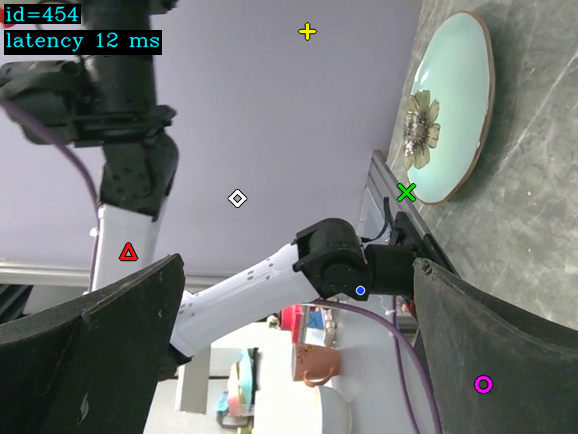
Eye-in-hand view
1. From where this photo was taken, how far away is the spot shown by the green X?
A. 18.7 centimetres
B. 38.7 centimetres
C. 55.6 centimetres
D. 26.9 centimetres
C.
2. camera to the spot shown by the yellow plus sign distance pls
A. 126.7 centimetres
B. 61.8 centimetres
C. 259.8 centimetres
B.
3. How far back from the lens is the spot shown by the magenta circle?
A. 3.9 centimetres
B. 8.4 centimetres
B.
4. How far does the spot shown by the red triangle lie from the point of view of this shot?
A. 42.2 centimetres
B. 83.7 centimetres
A.
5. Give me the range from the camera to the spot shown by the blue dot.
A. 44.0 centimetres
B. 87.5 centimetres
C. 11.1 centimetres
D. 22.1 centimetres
A.
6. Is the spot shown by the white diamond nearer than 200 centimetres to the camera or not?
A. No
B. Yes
B.
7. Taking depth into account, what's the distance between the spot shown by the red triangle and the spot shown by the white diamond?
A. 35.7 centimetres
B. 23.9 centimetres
A.
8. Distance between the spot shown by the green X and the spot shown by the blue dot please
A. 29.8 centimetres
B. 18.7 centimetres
B.
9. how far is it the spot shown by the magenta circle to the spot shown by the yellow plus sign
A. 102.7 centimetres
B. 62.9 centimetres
B.
